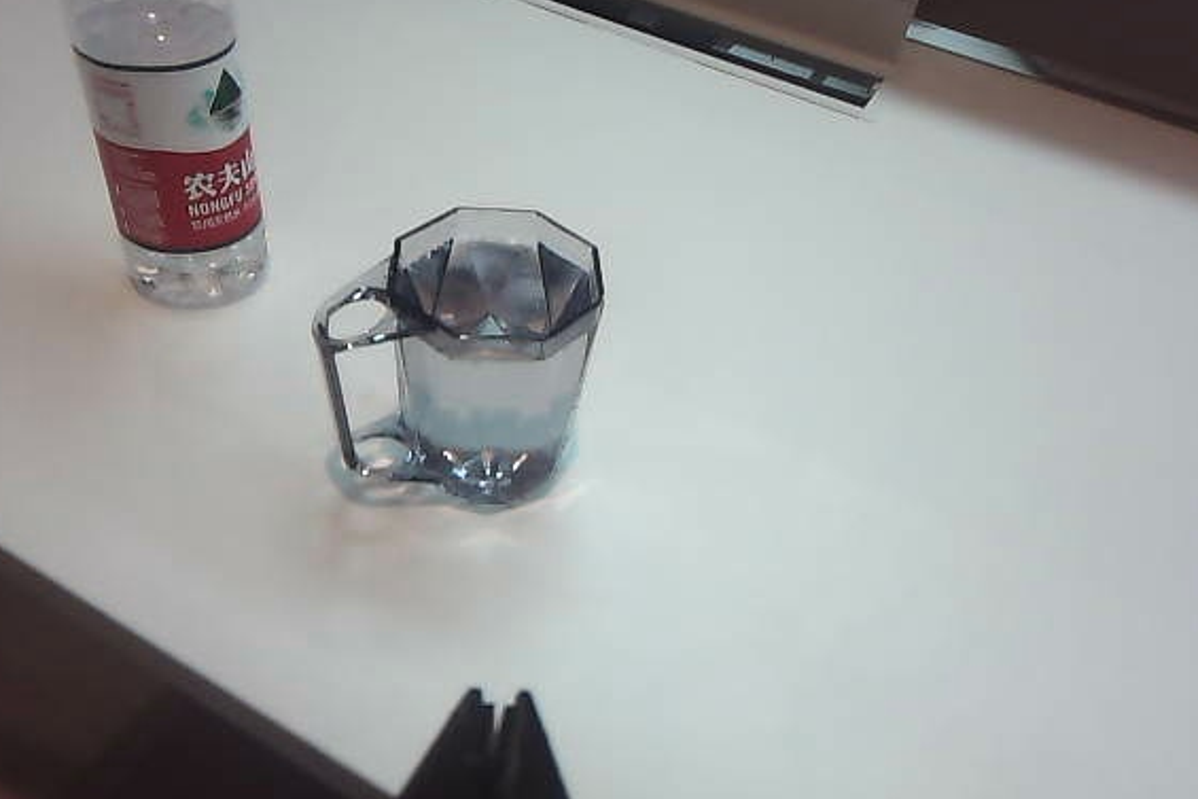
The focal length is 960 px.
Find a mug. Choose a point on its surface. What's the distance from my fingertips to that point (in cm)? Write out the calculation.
Where the fingertips would meet: at (500, 732), depth ≈ 9.6 cm
Mug: at (486, 291), depth ≈ 39.1 cm
Forward = object depth - fingertip depth = 39.1 - 9.6 = 29.5 cm
Right of the fingertips ≈ -3.3 cm
Down from the fingertips ≈ -6.4 cm
Total distance = √(forward² + right² + down²) = √(29.5² + (-3.3)² + (-6.4)²) = 30.4 cm
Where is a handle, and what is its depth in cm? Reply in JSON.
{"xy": [363, 291], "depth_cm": 34.7}
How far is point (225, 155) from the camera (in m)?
0.426
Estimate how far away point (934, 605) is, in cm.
39.7
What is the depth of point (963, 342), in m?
0.526
